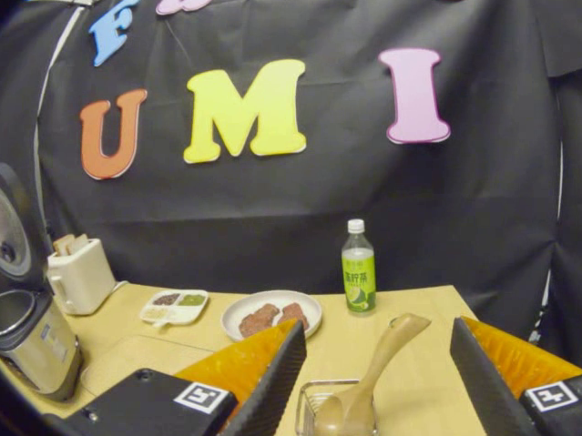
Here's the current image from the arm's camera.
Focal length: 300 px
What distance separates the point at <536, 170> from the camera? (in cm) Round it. 60 cm.
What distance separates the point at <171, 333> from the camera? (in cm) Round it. 53 cm.
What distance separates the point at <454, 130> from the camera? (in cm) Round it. 66 cm.
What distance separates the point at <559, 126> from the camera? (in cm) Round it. 54 cm.
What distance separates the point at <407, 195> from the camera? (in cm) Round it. 72 cm.
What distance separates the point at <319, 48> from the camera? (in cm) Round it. 70 cm.
